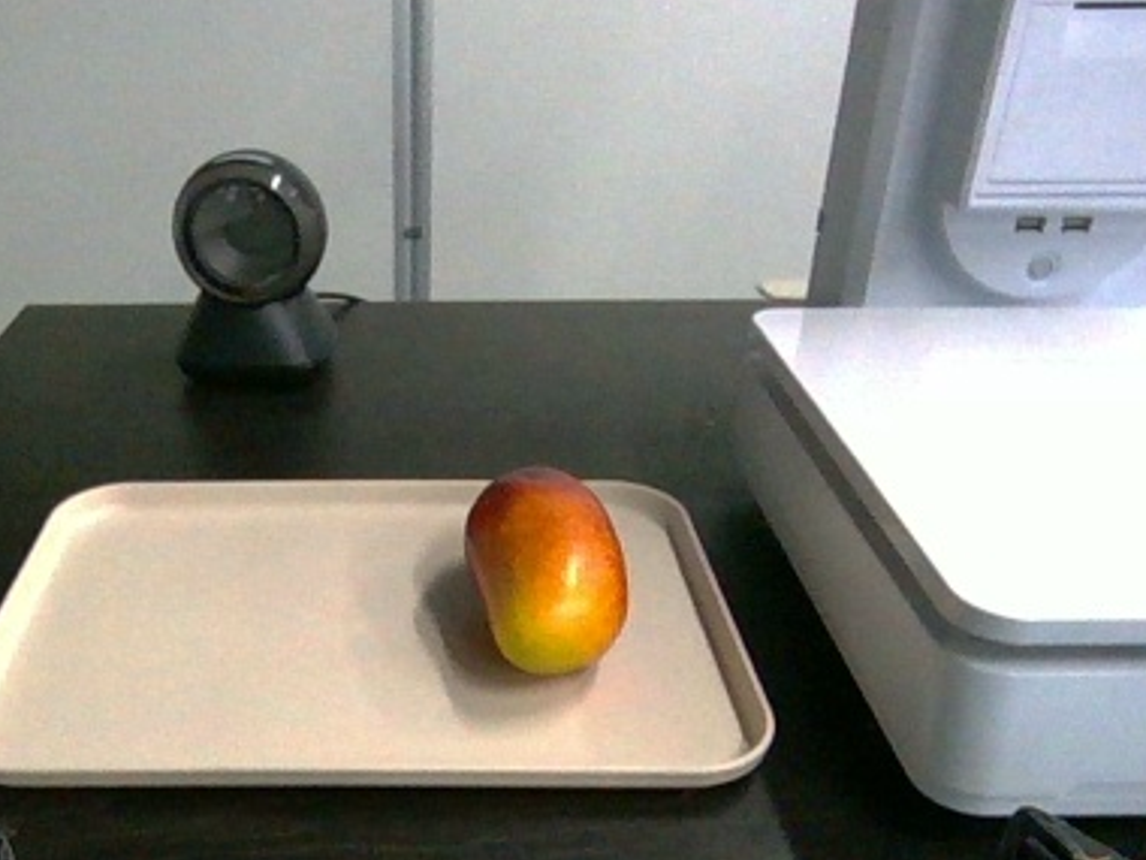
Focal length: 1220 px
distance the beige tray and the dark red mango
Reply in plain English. Around 13.5 centimetres.
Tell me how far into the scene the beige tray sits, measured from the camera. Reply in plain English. 48.2 centimetres from the camera.
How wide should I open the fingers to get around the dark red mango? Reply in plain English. I'd say 5.8 centimetres.
